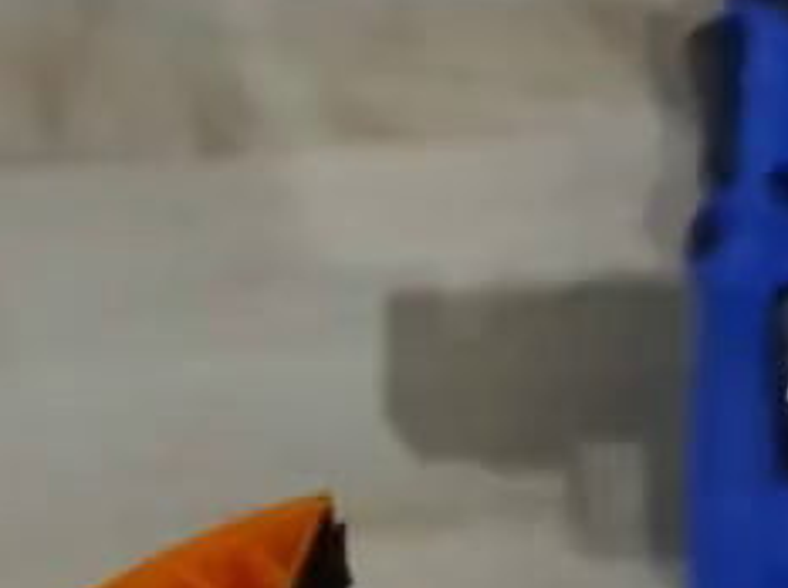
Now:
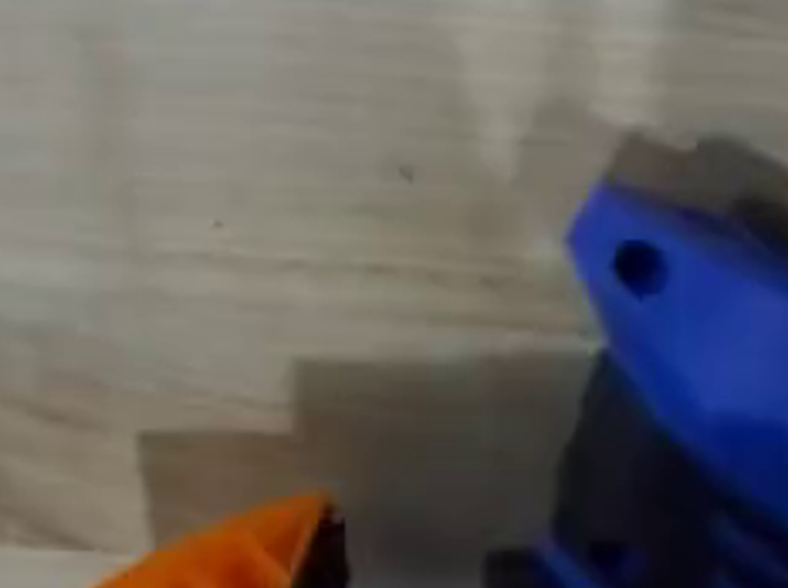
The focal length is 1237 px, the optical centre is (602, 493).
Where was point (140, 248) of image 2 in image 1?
out of view
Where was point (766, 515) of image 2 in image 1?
out of view
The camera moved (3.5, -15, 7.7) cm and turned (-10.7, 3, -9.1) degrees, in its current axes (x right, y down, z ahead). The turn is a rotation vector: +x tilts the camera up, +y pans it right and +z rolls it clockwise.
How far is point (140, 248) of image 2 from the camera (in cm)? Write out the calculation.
Same point in image 1: out of view, so can't triangulate
Depth ~ 19.1 cm
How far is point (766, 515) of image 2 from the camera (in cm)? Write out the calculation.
Same point in image 1: out of view, so can't triangulate
Depth ~ 17.0 cm
